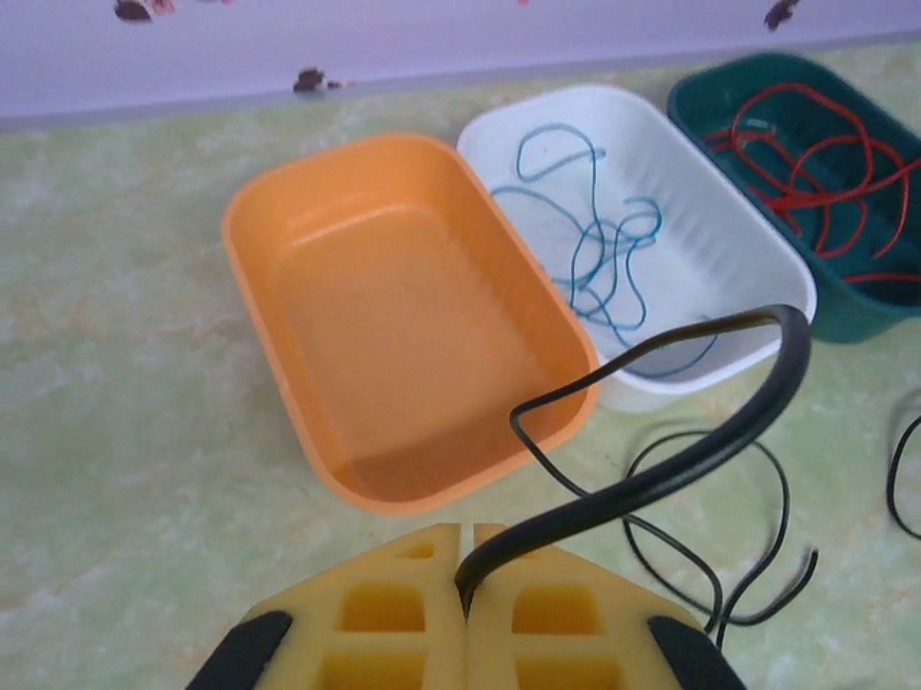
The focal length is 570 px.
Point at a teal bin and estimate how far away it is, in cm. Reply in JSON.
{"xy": [855, 312], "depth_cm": 35.6}
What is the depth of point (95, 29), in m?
0.45
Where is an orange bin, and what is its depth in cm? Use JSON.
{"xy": [407, 316], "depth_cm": 39.0}
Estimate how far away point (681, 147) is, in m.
0.41
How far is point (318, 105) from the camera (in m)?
0.50
